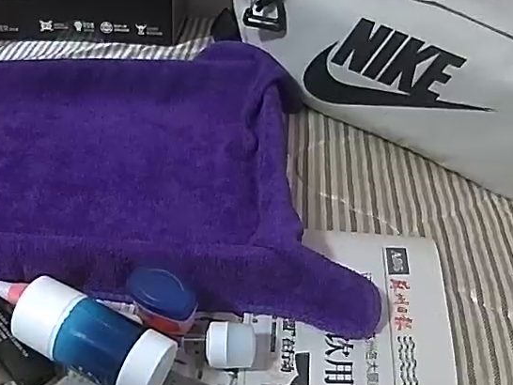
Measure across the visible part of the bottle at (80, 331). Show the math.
True span ~ 3.3 cm
Edges: (64, 364), (96, 302)
Apparent span = sqrt((96 - 64)**2 + (364 - 302)**2) = 70 px
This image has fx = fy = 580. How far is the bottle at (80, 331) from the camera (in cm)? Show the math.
Depth = focal length * true span / apparent span = 580 * 3.3 / 70 = 27.3 cm
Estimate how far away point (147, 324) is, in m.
0.296
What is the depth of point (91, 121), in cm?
43.6
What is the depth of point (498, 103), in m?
0.341
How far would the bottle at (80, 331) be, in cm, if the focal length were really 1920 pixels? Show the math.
Depth = focal length * true span / apparent span = 1920 * 3.3 / 70 = 90.5 cm
